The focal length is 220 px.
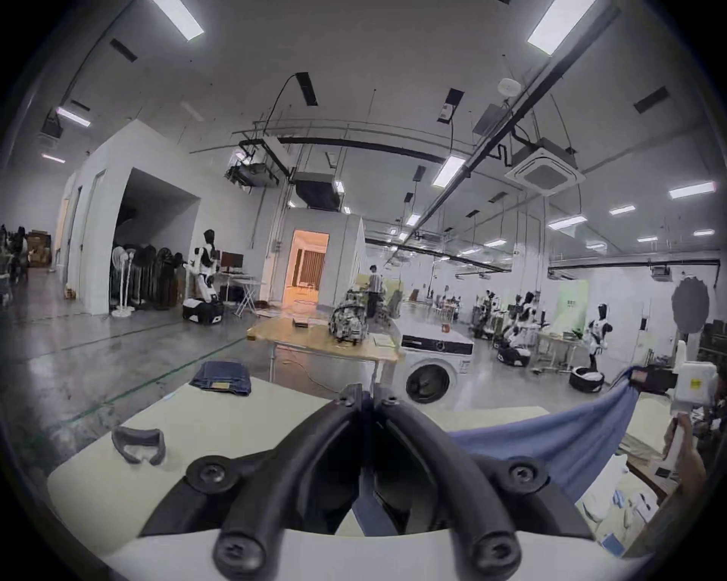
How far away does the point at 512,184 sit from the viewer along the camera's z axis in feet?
17.630

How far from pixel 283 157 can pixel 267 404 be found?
4.582 meters

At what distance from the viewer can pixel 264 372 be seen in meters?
2.144

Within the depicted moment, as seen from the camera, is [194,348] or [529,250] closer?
[194,348]

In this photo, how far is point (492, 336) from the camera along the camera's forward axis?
583.3 cm

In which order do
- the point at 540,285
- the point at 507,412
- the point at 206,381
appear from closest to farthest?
the point at 206,381, the point at 507,412, the point at 540,285

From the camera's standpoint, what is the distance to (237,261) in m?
4.968

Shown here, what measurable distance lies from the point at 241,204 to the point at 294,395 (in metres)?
5.905

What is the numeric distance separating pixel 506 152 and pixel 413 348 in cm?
377.0

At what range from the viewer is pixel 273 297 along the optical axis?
6314 millimetres

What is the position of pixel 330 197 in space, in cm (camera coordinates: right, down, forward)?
(-91.5, -255.5, 548.9)

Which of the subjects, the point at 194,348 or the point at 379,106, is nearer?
the point at 194,348

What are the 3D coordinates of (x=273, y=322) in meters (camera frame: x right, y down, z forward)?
(-0.688, 0.239, 1.542)

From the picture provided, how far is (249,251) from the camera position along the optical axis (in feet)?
18.319

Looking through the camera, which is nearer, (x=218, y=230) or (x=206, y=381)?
(x=206, y=381)

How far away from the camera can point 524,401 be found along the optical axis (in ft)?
6.985

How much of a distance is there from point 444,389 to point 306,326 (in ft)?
3.890

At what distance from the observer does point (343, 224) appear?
20.917 ft

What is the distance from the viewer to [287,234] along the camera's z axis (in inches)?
249.87

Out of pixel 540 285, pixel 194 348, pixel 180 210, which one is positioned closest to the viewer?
pixel 194 348

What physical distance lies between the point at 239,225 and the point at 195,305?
126.75 inches

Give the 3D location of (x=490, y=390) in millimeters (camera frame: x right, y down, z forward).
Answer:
(1817, 1425, 2532)

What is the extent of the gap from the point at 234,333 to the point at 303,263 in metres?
3.991
